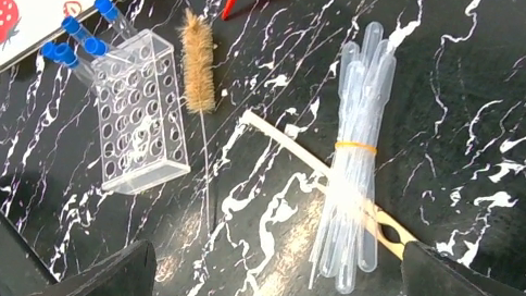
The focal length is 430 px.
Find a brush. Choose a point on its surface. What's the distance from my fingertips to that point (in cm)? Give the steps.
Where the fingertips would meet: pixel (277, 250), depth: about 14.9 cm
Brush: pixel (197, 37), depth: about 37.5 cm
Forward = object depth - fingertip depth = 37.5 - 14.9 = 22.6 cm
Right of the fingertips: about -7.4 cm
Down from the fingertips: about -15.8 cm
Total distance = sqrt(forward^2 + right^2 + down^2) = sqrt(22.6^2 + (-7.4)^2 + (-15.8)^2) = 28.6 cm
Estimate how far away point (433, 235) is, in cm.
27.9
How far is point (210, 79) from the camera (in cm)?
37.0
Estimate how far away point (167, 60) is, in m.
0.405
